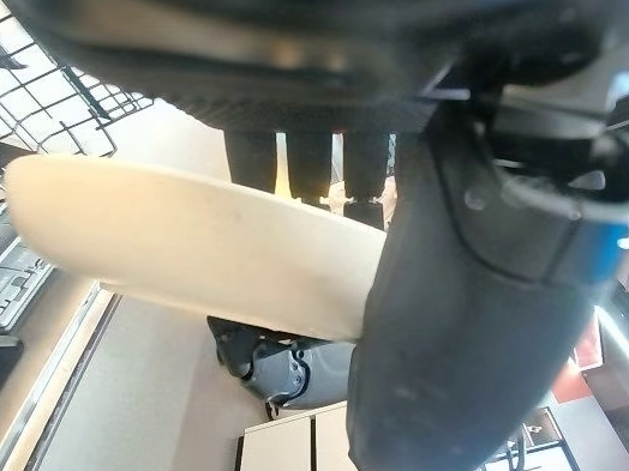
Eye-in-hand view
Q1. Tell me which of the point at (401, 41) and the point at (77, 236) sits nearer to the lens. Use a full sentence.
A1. Depth-wise, of the point at (401, 41) and the point at (77, 236), the nearer is the point at (401, 41).

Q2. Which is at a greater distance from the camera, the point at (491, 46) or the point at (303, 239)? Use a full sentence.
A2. Given the point at (491, 46) and the point at (303, 239), the farther one from the lens is the point at (303, 239).

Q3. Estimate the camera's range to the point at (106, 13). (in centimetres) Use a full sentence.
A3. The picture puts the point at (106, 13) at a depth of 4.9 centimetres.

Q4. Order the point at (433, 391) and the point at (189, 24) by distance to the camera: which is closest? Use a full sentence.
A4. Measured from the camera, the closer of the point at (433, 391) and the point at (189, 24) is the point at (189, 24).

